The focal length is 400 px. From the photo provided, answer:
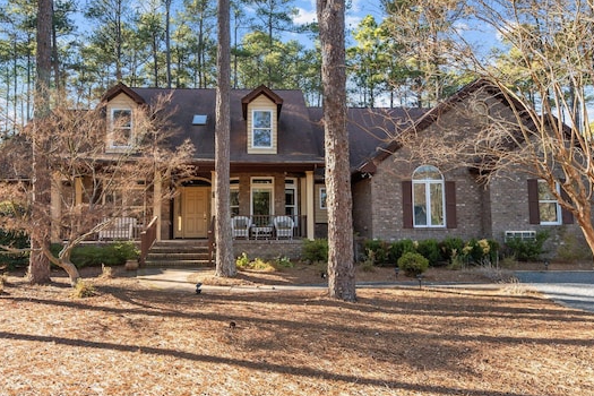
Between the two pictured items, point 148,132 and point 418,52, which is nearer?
point 418,52

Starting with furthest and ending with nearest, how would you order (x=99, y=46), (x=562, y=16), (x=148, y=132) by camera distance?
(x=99, y=46)
(x=148, y=132)
(x=562, y=16)

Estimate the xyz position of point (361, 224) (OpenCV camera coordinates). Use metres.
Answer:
(2.38, 0.97, 14.95)

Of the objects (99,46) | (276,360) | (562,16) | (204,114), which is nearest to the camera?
(276,360)

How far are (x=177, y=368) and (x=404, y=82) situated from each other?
6.13m

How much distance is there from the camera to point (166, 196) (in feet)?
31.1

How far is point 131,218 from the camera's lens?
12835mm

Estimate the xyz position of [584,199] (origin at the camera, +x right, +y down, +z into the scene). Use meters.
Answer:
(3.81, 0.02, 5.42)

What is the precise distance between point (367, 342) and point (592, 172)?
352 cm

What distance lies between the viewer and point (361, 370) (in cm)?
426

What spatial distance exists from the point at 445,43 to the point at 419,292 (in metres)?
5.14

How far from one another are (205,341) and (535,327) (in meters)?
4.76

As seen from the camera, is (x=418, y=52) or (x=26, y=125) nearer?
(x=418, y=52)

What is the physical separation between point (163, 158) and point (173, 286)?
10.2 ft

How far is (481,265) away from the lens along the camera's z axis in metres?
11.9

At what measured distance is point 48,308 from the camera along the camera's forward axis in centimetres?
647

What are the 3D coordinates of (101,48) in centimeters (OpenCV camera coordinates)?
(-1211, -927, 2385)

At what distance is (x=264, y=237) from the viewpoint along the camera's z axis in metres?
14.1

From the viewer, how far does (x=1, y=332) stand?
17.1 ft

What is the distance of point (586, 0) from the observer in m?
5.25

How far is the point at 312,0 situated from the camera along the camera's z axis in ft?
28.1

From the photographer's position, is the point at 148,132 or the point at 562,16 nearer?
the point at 562,16

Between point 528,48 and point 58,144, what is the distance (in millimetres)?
8428
